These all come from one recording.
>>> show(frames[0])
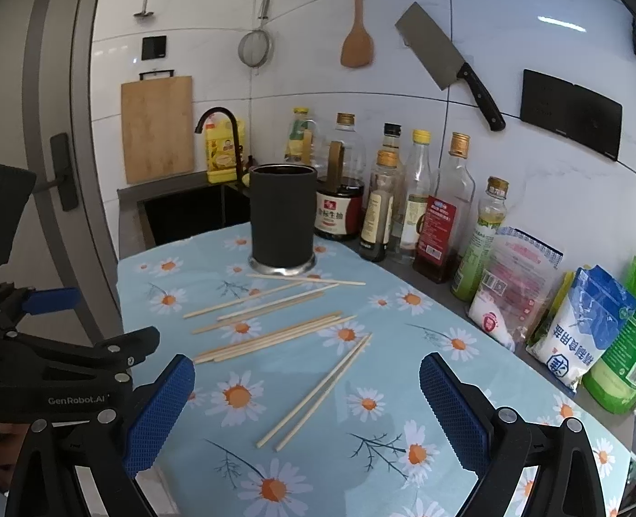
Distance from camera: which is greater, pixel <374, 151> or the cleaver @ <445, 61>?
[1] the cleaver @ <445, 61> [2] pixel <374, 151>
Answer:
2
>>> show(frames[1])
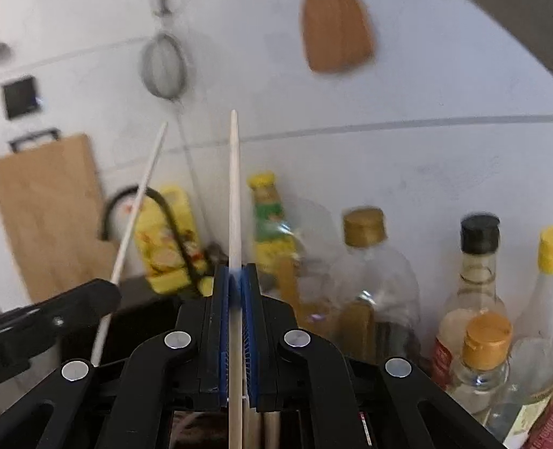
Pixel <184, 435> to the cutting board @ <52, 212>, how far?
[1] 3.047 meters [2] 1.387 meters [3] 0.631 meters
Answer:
3
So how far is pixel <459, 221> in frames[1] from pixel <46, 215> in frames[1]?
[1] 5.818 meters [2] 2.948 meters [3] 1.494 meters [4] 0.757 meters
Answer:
4
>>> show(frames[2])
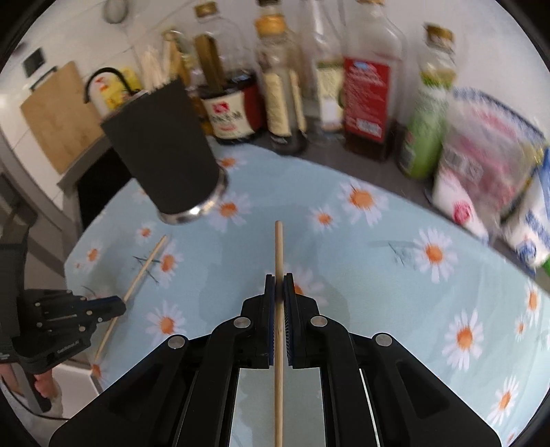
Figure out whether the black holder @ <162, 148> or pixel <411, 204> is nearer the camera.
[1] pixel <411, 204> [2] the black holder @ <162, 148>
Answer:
2
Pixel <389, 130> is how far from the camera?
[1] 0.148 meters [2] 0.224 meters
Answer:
2
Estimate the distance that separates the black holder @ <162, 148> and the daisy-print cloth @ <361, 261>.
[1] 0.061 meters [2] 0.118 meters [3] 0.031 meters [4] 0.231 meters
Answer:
4
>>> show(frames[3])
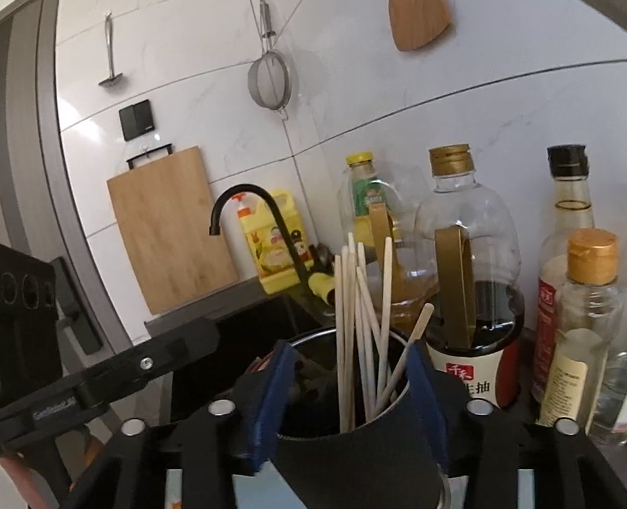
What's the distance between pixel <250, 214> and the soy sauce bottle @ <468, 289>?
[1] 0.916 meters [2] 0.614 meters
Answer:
2
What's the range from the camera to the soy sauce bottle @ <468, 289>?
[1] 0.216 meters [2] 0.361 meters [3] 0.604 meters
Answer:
1
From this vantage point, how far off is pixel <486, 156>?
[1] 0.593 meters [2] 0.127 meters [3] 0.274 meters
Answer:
3
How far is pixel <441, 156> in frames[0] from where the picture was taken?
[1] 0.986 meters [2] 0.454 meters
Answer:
2
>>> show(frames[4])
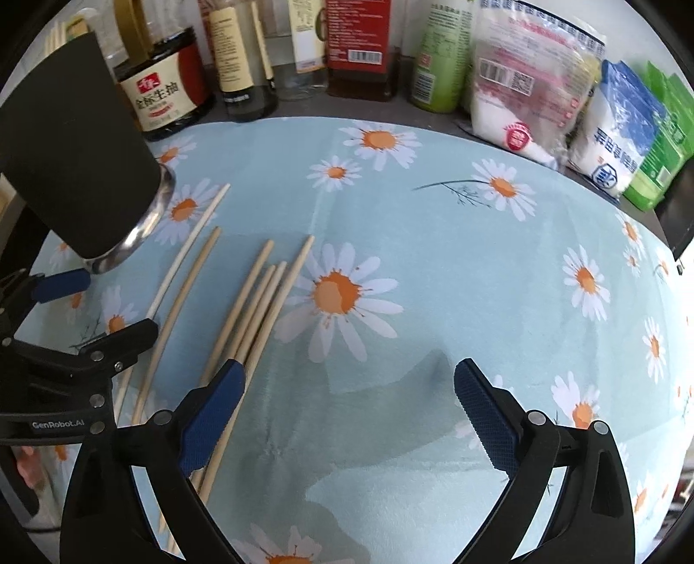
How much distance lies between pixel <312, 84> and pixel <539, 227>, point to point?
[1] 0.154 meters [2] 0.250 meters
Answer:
2
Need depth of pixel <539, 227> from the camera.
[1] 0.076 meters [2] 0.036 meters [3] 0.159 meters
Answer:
3
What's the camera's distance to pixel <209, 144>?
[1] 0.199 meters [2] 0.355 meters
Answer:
1
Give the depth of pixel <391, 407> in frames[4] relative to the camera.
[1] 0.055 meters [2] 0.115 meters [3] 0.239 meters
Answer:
2
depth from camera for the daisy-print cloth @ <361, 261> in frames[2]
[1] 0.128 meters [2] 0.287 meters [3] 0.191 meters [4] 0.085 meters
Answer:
3
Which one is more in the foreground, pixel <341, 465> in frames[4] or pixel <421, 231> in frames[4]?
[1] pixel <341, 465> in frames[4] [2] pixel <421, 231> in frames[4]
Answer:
1
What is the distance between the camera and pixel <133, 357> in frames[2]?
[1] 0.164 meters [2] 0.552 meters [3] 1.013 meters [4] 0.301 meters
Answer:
1
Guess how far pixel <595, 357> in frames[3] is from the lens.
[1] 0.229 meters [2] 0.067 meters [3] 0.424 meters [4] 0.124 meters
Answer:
4
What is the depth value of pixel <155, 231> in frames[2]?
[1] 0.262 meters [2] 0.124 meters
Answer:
1
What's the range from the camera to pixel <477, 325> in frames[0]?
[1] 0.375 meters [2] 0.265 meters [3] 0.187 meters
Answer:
1
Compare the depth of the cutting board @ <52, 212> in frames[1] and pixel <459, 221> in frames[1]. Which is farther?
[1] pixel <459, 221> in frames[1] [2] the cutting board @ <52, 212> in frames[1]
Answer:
2
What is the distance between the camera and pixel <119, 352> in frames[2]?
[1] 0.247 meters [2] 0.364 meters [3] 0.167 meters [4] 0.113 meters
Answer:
3
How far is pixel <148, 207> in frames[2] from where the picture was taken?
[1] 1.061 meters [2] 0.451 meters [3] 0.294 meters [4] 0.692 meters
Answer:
3
